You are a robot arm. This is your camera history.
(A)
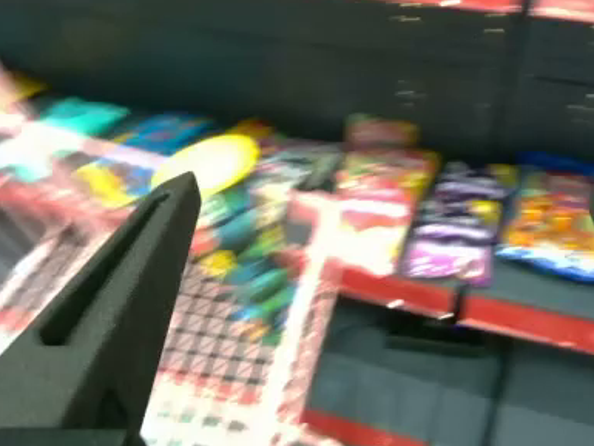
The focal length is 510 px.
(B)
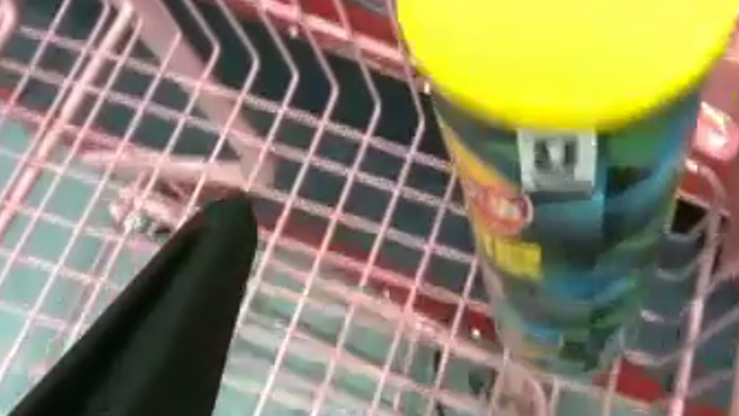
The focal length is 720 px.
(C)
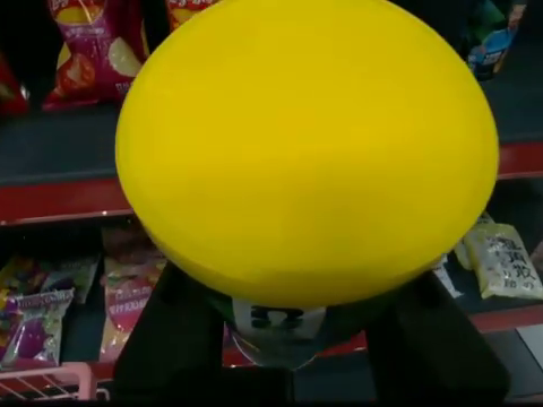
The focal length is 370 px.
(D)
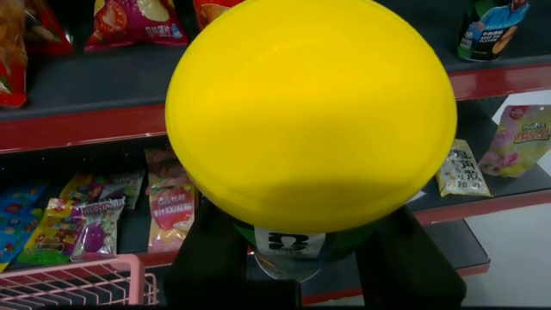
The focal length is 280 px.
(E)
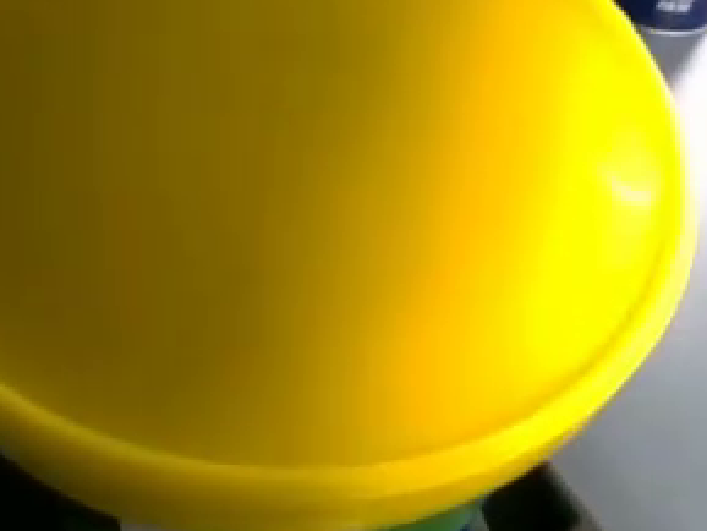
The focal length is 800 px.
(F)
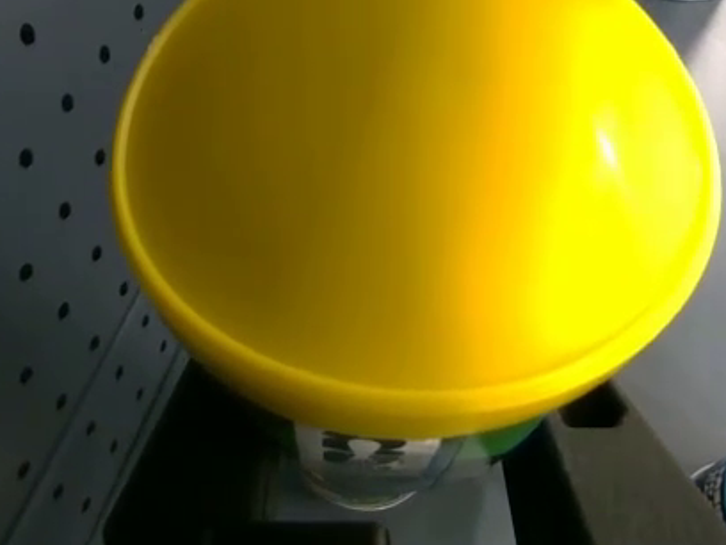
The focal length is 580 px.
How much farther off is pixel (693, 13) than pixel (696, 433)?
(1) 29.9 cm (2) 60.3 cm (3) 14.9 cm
(3) 14.9 cm
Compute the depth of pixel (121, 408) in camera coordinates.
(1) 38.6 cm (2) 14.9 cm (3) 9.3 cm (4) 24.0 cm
(4) 24.0 cm
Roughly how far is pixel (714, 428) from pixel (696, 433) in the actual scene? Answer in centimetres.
0.7 cm.
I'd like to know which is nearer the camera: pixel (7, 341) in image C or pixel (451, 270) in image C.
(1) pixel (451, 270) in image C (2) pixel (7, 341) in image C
(2) pixel (7, 341) in image C
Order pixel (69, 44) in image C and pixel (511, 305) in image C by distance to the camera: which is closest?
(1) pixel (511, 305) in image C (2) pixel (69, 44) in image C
(2) pixel (69, 44) in image C
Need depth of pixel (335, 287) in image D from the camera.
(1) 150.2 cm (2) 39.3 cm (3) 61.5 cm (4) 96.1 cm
(4) 96.1 cm
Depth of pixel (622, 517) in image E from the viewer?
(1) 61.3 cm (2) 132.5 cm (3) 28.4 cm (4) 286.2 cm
(3) 28.4 cm
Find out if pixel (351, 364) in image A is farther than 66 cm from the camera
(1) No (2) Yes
(2) Yes
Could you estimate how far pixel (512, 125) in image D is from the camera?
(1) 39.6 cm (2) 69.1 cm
(2) 69.1 cm
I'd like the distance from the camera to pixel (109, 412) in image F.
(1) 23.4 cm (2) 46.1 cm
(1) 23.4 cm
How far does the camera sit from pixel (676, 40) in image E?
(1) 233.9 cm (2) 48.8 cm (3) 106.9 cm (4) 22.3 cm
(2) 48.8 cm
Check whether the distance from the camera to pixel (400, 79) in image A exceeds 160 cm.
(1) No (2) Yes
(1) No
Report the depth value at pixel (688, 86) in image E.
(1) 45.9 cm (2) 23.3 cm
(1) 45.9 cm
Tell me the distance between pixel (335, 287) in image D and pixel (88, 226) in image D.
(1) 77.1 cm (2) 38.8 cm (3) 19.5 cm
(1) 77.1 cm
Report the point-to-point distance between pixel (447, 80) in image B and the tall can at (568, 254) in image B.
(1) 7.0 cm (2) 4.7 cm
(1) 7.0 cm
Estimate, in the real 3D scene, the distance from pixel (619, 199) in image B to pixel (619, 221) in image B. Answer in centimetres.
1.3 cm.
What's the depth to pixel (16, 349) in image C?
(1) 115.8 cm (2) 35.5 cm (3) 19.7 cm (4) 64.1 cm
(4) 64.1 cm
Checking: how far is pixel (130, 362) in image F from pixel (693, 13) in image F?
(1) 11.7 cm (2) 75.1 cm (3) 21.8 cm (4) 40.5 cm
(4) 40.5 cm
